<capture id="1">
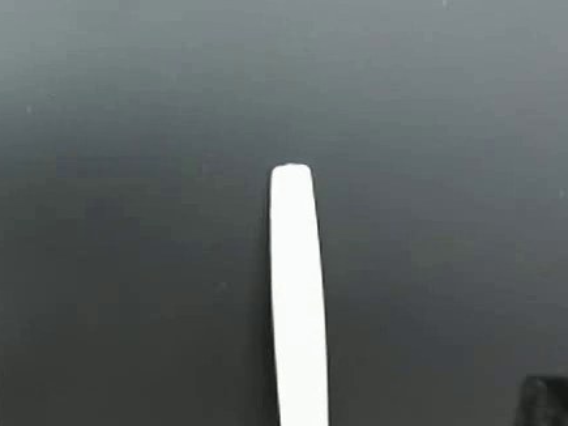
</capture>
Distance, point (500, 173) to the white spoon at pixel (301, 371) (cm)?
7.4
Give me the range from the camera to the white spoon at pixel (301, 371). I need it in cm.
26.3
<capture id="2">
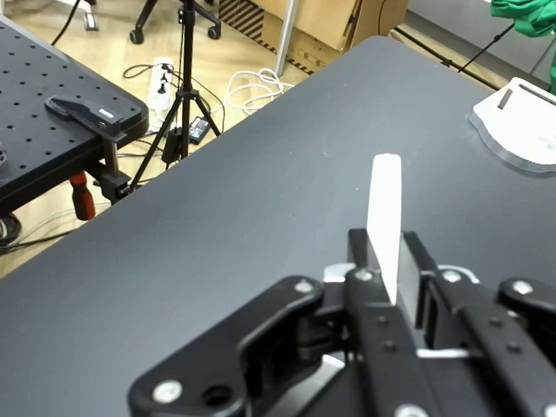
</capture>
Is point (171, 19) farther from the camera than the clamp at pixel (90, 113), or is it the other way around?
point (171, 19)
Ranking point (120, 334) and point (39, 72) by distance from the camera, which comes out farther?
point (39, 72)
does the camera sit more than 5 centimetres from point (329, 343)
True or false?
true
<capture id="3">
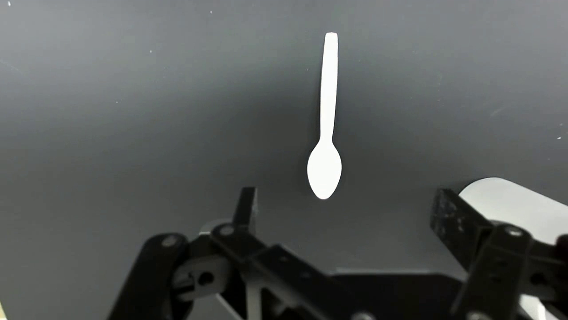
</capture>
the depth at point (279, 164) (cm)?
31.1
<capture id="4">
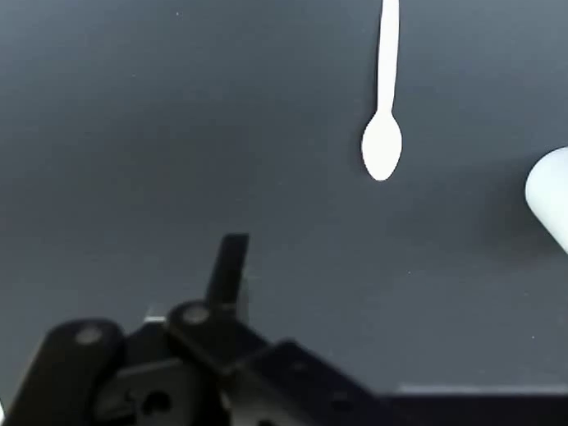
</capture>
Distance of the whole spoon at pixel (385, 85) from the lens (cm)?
45.7
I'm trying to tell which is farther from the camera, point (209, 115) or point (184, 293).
point (184, 293)
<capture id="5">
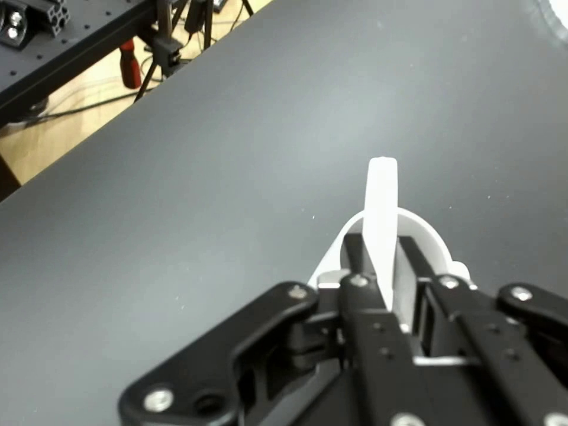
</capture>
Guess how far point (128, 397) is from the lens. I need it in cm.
8.4
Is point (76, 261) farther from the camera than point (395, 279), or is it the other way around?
point (76, 261)
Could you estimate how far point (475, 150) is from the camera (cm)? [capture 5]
51.9
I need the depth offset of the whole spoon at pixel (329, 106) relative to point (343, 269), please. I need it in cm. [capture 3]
-5.6
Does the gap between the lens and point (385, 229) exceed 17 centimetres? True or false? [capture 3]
true
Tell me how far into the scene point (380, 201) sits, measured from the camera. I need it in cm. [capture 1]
26.5
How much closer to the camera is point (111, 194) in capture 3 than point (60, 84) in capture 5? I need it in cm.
15.3
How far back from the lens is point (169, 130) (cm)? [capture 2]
132.9
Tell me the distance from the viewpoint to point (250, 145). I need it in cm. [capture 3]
30.5
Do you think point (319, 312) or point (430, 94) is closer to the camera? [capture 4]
point (430, 94)
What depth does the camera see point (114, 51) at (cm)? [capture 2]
203.3
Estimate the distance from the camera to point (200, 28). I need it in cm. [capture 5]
130.1
